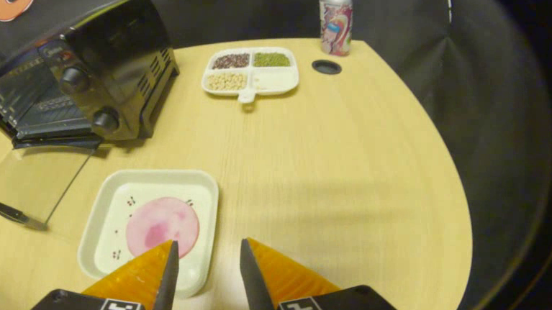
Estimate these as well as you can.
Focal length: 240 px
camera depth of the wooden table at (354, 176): 24.6 centimetres
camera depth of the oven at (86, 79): 17.2 centimetres
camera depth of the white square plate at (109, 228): 19.4 centimetres
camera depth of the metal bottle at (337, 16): 36.1 centimetres
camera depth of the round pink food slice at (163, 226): 20.2 centimetres
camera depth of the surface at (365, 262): 18.4 centimetres
